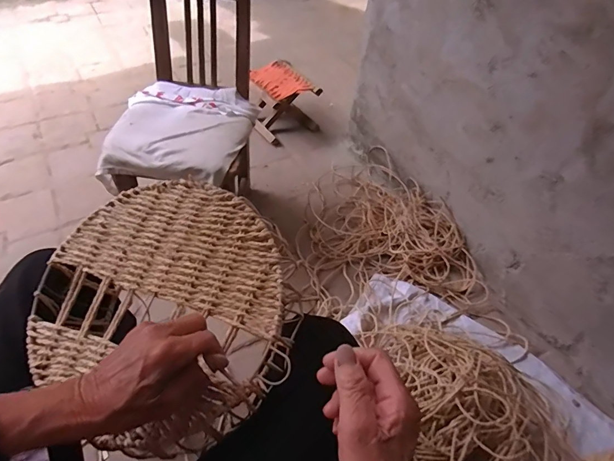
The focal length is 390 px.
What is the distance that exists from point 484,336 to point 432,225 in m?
0.362

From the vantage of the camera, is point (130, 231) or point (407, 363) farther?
point (407, 363)

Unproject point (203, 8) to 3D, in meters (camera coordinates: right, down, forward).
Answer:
(-0.269, -0.573, 0.999)

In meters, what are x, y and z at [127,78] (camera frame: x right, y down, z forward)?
(-0.839, -0.703, 1.773)

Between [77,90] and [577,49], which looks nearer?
[577,49]

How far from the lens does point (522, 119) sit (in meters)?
0.932

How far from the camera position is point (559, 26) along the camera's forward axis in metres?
0.788

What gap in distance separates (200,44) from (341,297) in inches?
31.19

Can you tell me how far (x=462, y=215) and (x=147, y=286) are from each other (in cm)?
99.7

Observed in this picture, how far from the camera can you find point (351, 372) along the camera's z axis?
295 millimetres

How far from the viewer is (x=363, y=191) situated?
4.589 feet

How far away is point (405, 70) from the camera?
120.5cm

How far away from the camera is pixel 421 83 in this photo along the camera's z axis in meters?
1.178

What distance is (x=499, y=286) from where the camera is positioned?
1.149 meters

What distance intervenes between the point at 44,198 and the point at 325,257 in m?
0.966

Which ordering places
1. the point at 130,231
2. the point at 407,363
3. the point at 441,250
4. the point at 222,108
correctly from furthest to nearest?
the point at 441,250 > the point at 222,108 > the point at 407,363 > the point at 130,231

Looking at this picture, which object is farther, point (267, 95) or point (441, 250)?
point (267, 95)

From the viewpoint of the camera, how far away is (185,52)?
3.541 feet

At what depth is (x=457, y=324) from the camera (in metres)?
1.064

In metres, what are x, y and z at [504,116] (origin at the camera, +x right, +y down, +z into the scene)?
(0.465, -0.271, 0.963)

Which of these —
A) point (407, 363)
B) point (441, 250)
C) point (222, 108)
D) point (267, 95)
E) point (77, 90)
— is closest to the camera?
point (407, 363)

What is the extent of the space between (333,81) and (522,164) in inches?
50.21

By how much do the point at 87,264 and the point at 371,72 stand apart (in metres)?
1.149
